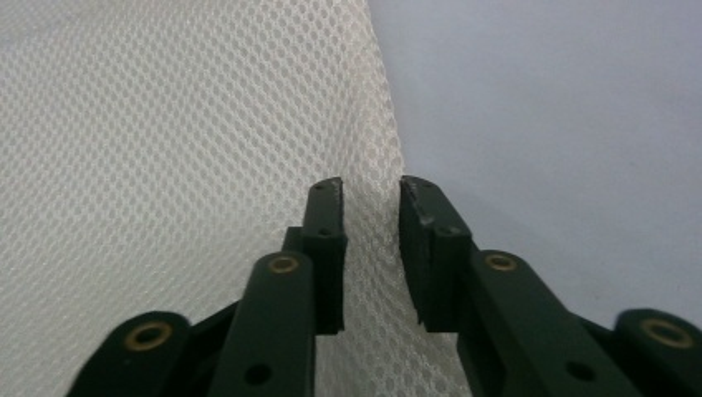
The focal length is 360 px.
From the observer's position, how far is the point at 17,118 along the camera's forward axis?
161 mm

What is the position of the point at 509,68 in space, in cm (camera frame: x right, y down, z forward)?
(6.0, -4.9, 13.6)

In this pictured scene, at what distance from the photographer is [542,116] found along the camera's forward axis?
0.415 ft

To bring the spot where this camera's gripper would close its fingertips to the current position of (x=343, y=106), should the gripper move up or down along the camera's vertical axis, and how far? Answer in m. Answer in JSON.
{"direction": "up", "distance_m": 0.037}

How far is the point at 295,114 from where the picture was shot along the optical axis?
12.6 cm

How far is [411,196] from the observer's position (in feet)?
0.291

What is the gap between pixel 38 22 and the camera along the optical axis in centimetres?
18.2

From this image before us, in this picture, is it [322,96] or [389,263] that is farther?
[322,96]

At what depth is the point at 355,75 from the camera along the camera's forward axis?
124 millimetres

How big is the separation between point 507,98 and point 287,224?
9.1 centimetres

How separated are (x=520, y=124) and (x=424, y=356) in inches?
3.42

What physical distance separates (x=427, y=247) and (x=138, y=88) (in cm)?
13.8

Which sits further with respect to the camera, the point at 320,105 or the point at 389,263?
the point at 320,105

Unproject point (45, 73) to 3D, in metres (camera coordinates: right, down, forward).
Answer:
(-0.141, -0.058, 0.166)

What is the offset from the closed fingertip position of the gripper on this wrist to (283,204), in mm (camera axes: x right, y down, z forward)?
(-30, -5, 2)

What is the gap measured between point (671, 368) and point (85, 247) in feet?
0.509

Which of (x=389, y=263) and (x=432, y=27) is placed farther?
(x=432, y=27)

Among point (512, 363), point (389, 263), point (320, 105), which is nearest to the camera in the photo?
point (512, 363)

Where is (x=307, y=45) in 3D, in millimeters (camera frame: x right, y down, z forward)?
(-16, -58, 136)

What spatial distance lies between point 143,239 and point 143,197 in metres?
0.016

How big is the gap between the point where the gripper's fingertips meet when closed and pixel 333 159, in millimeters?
24

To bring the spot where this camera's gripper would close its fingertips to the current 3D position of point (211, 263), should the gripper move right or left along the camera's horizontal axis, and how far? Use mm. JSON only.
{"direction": "left", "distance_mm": 52}

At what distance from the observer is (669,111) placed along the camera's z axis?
0.397 feet

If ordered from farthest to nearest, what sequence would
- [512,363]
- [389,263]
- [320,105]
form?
[320,105], [389,263], [512,363]

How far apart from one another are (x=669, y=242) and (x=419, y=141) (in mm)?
80

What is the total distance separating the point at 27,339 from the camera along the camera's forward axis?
106 mm

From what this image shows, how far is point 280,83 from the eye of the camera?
13.3 cm
